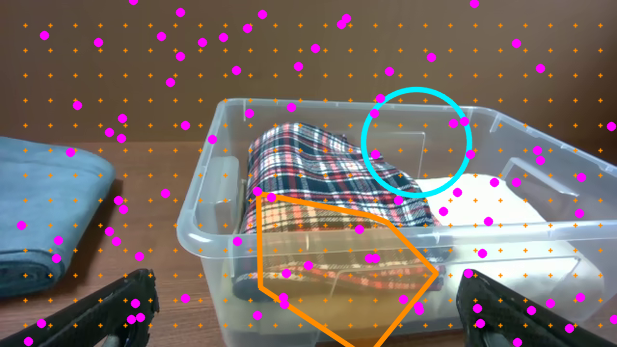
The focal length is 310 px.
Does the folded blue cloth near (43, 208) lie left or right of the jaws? left
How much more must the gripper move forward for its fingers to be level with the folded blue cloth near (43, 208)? 19.8 cm
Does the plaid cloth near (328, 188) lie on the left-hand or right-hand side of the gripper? right
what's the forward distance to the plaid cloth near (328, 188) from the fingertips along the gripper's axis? 17.9 cm
